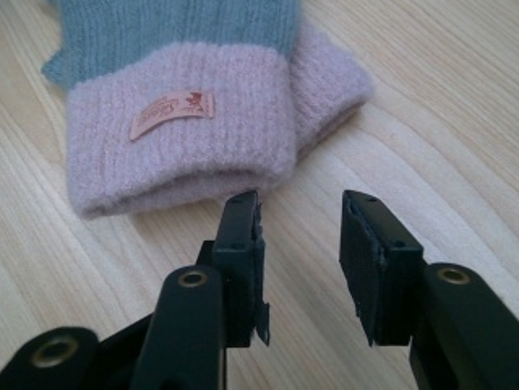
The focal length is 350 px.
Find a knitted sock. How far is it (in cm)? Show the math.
Position in the image: (214, 64)
Endpoints: (68, 108), (292, 108)
Span in the image = 292 - 68 = 224 px
Real span: about 8.3 cm
Distance from the camera = focal length * real span / span in the image = 350 * 8.3 / 224 = 13.0 cm
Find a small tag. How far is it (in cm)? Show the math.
Position in the image: (180, 103)
Endpoints: (134, 121), (211, 99)
Span in the image = sqrt((211 - 134)^2 + (121 - 99)^2) = 80 px
Real span: about 2.8 cm
Distance from the camera = focal length * real span / span in the image = 350 * 2.8 / 80 = 12.2 cm
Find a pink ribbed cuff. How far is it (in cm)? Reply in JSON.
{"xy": [198, 158], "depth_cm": 11.1}
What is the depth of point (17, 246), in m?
0.14
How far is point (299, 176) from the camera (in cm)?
14.7
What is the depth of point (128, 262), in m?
0.14
